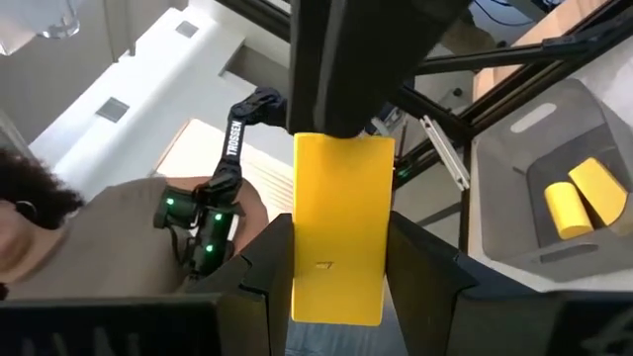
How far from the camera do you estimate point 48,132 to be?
2.752m

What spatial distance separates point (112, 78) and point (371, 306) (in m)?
3.640

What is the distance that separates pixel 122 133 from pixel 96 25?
0.911m

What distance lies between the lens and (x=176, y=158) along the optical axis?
307.8 cm

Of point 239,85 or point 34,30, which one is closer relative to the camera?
point 34,30

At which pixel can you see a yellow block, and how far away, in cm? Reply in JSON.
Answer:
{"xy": [339, 240], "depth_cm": 10.1}

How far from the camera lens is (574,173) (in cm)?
35.8

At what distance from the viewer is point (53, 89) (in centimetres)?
254.5

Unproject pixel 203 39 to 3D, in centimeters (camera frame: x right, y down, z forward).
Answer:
(-120.3, -146.1, 343.5)

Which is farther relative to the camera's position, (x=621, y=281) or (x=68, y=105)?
(x=68, y=105)

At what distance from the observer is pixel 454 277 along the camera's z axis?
6.4cm

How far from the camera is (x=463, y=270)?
0.218 feet

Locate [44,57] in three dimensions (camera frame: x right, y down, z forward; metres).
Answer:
(-1.962, -0.844, 2.293)

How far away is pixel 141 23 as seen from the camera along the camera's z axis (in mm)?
3020

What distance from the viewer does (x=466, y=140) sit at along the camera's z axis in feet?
2.022

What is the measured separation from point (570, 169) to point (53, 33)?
2.498 metres

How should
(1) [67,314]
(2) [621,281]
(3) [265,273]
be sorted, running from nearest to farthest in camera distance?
(1) [67,314] → (3) [265,273] → (2) [621,281]

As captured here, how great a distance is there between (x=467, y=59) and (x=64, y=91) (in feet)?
10.588
